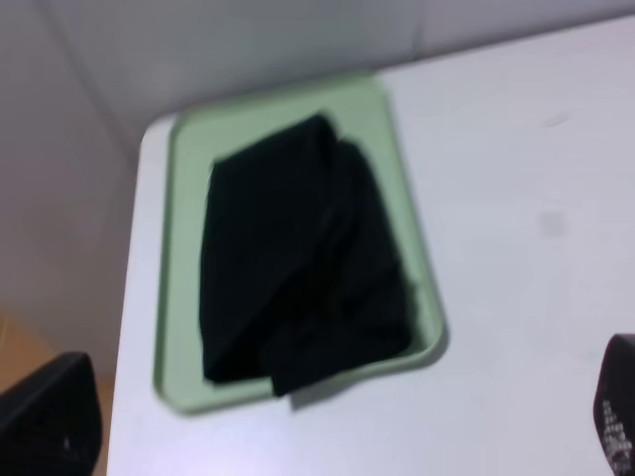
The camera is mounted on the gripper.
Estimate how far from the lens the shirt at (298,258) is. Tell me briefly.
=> 0.509 m from the camera.
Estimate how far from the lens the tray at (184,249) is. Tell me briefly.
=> 0.615 m from the camera.
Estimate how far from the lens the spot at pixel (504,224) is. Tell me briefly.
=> 0.558 m from the camera.
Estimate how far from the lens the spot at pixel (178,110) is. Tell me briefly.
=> 0.739 m from the camera.
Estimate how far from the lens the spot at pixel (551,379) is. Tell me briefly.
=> 0.479 m from the camera.
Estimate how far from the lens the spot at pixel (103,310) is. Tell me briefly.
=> 1.073 m from the camera.
